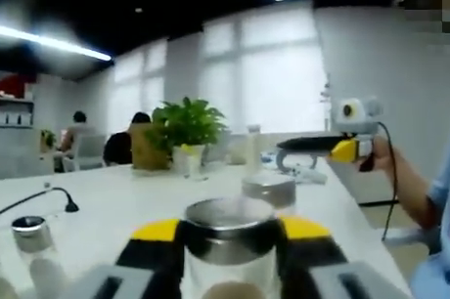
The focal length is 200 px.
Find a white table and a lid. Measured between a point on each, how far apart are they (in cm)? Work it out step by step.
White table: pixel (118, 192), depth ≈ 56.6 cm
Lid: pixel (270, 189), depth ≈ 18.2 cm
Offset in the image plane ≈ 42.5 cm
Depth offset = 56.6 - 18.2 = 38.4 cm
Distance = √(offset in the image plane² + depth offset²) = √(42.5² + 38.4²) = 57.3 cm
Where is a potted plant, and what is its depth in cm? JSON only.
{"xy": [187, 130], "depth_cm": 94.9}
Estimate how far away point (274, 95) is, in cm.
249.2
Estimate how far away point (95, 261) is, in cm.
19.1
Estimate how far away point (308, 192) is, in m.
0.540
